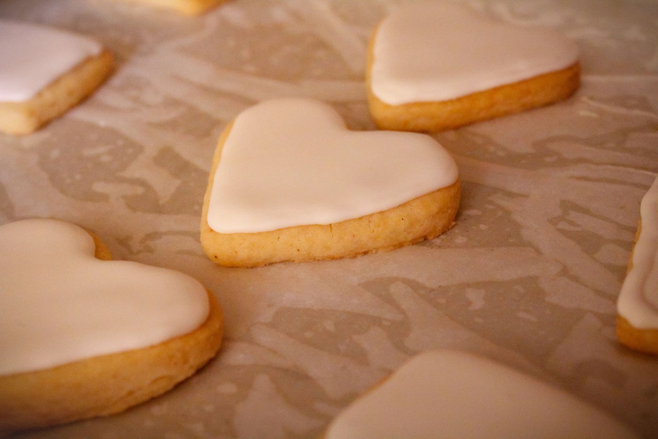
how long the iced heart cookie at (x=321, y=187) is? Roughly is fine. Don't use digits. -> sixty-seven millimetres
